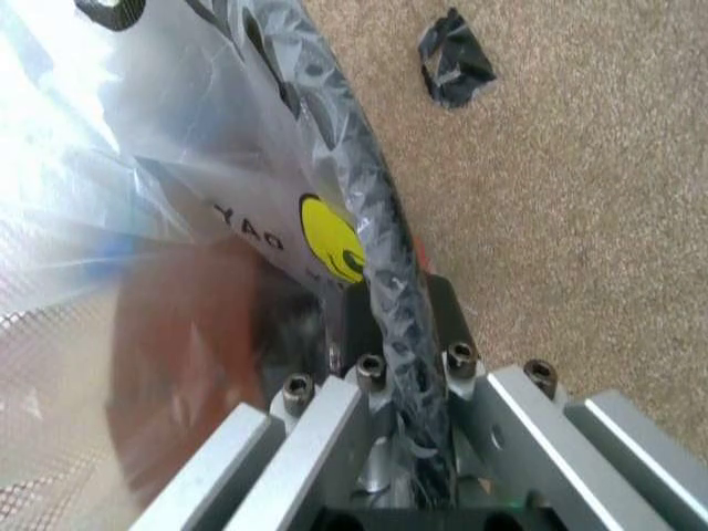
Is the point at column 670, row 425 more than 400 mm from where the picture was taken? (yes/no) no
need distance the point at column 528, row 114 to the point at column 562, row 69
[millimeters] about 33 mm
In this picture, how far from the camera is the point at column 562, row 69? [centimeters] about 27.7 cm
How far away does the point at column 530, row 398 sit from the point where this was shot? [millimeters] about 76 mm
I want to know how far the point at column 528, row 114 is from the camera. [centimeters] about 28.9 cm
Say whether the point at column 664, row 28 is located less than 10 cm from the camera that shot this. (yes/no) no
